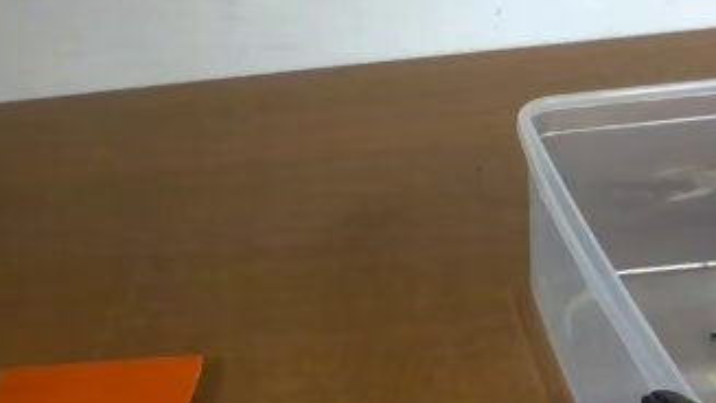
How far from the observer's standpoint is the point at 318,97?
0.573 m

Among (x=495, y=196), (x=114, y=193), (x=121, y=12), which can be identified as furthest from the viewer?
(x=121, y=12)

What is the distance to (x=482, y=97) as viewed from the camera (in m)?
0.550

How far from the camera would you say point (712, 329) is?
1.102 feet

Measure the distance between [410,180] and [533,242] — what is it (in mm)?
147

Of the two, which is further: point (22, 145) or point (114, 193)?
point (22, 145)

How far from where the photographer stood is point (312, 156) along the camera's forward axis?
494mm

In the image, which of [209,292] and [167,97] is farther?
[167,97]

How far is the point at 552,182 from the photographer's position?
0.877 feet

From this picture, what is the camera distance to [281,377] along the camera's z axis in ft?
1.068

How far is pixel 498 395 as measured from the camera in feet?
1.022

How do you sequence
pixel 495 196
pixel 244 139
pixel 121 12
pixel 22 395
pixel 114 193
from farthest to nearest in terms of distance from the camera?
pixel 121 12, pixel 244 139, pixel 114 193, pixel 495 196, pixel 22 395

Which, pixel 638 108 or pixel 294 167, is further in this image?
pixel 294 167

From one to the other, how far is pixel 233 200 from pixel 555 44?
33.1 cm

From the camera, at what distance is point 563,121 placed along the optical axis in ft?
1.047

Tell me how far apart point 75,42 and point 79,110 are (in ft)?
0.191

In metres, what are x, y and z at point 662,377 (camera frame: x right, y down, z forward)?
(0.078, 0.045, 0.191)

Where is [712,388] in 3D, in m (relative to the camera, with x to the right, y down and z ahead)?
(0.146, 0.077, 0.308)

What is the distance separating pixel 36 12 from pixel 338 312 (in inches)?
15.53

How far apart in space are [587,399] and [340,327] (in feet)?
0.388

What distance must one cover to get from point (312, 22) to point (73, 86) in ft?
0.715

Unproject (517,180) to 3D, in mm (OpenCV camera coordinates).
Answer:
(98, -13, 450)

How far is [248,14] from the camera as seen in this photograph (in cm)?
58.5
